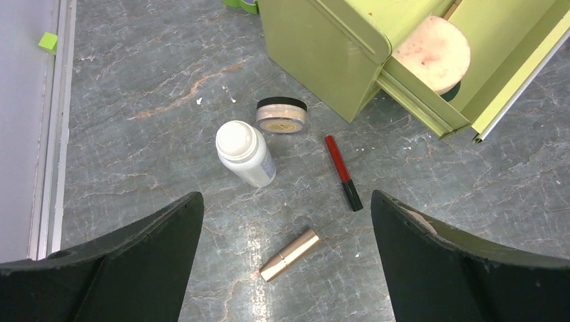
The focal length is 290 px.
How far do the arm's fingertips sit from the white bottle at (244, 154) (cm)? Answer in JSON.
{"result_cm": 9.6}
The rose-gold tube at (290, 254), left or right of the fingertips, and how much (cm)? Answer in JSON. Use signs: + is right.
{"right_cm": 0.3}
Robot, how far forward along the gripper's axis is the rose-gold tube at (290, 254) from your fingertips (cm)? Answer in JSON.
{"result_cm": 5.0}
